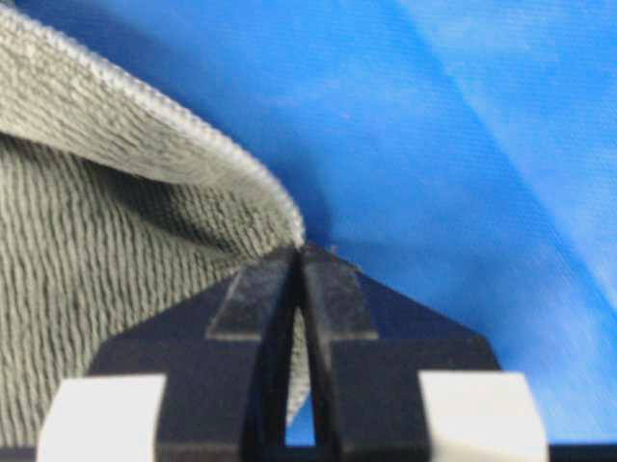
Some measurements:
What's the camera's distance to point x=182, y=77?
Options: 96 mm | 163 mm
163 mm
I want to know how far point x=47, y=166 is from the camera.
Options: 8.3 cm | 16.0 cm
16.0 cm
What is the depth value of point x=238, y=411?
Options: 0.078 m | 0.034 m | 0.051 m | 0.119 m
0.078 m
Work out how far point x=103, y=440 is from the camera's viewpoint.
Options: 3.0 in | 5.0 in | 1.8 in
3.0 in
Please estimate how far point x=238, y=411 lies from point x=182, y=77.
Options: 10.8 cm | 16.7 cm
10.8 cm
